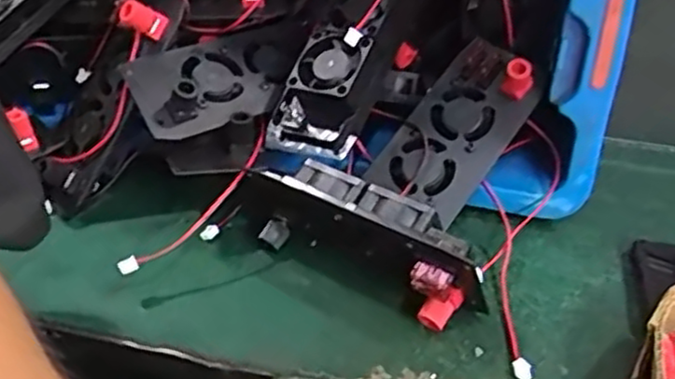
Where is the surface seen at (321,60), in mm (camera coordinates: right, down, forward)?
(-9, -74, 418)

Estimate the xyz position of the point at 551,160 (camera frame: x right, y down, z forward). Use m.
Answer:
(0.129, -0.018, 0.436)

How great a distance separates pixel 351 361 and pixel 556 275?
0.417ft

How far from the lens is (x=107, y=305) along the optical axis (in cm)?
37.6

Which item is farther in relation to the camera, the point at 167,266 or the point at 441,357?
the point at 167,266

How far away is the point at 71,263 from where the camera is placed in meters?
0.409

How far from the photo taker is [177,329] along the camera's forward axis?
1.175ft

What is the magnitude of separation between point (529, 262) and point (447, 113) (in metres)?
0.098

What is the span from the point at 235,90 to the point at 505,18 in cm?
16.6

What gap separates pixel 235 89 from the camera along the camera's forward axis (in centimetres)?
43.6

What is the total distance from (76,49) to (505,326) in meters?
0.318

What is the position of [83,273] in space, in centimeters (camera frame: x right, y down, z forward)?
(-13.7, 4.5, 40.2)

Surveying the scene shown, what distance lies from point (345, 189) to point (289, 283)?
5.9 cm

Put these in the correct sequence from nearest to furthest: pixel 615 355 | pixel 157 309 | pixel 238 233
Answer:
pixel 615 355 → pixel 157 309 → pixel 238 233

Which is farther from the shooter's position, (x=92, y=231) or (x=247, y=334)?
(x=92, y=231)

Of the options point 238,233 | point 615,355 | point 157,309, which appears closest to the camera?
point 615,355

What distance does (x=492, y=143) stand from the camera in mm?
418

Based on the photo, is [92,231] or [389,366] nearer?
[389,366]

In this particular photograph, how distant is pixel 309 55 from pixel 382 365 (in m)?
0.182

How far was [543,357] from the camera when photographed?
340 millimetres

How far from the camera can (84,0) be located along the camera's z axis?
1.545 ft

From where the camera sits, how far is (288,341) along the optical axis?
0.353 m

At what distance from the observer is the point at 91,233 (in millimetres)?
427
